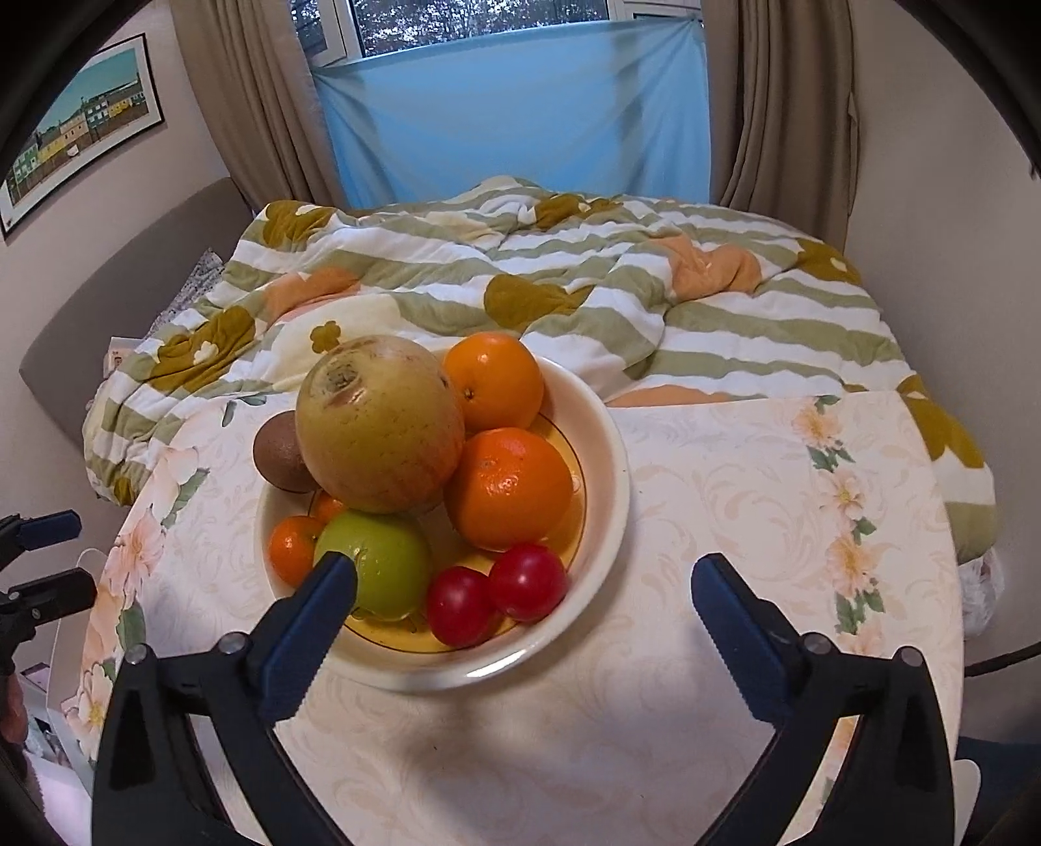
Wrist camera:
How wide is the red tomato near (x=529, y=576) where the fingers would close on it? 0.03m
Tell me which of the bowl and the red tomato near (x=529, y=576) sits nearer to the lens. the red tomato
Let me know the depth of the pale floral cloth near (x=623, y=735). 0.13m
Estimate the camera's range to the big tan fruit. 0.13m
